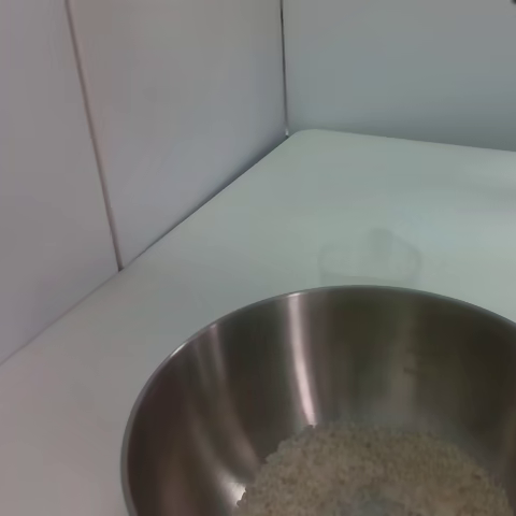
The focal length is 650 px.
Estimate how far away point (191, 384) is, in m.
0.357
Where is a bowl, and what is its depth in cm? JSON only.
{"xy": [298, 367], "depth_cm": 40.9}
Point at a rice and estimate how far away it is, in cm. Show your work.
Position in the image: (377, 473)
Edge pixels: (259, 469), (484, 469)
Apparent size = 484 − 259 = 225 px
Real size ≈ 12.8 cm
Depth = focal length × real size ÷ apparent size = 650 × 12.8 ÷ 225 = 37.0 cm
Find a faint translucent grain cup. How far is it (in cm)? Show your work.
Position in the image: (369, 261)
Edge pixels: (319, 255), (420, 257)
Apparent size = √((420 − 319)² + (257 − 255)²) = 101 px
Real size ≈ 9.2 cm
Depth = focal length × real size ÷ apparent size = 650 × 9.2 ÷ 101 = 59.2 cm
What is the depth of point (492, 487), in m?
0.363
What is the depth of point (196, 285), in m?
0.565
